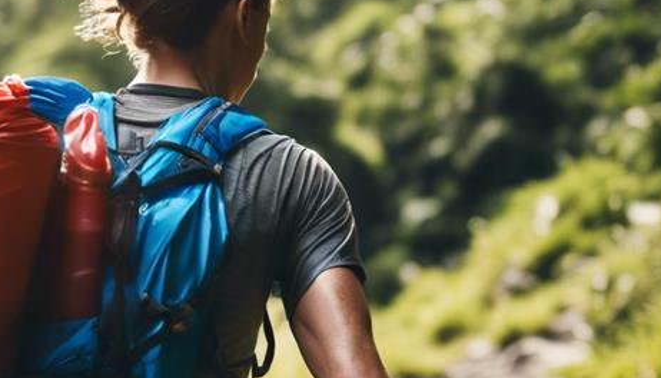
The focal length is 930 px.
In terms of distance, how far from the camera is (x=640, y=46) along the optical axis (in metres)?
9.29

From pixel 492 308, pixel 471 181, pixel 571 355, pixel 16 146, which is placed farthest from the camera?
pixel 471 181

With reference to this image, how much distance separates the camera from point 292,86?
10207 millimetres

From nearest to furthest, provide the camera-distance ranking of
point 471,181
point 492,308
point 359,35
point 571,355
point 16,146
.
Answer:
point 16,146, point 571,355, point 492,308, point 471,181, point 359,35

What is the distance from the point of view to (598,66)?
9324 mm

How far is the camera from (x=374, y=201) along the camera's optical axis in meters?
9.33

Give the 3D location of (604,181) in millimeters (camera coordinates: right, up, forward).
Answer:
(2149, 51, 7705)

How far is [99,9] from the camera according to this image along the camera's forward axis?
207 centimetres

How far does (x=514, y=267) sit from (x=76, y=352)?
6205 millimetres

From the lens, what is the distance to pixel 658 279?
5.75 meters

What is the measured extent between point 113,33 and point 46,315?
2.61 feet

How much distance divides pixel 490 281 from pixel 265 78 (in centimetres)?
372

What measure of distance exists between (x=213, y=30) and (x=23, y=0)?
12003 mm

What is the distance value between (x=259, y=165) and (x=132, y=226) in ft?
0.89

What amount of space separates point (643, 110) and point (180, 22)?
271 inches

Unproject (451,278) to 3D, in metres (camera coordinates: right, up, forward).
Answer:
(1.01, -0.76, 8.00)

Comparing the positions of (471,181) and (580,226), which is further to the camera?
(471,181)

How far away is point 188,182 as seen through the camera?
1.67 m

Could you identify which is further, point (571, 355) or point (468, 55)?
point (468, 55)

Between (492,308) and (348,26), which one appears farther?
(348,26)

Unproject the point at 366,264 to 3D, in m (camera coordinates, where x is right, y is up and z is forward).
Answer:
(0.32, -0.69, 8.64)

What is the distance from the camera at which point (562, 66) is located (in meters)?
9.47

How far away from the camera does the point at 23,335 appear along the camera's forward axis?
1.61m
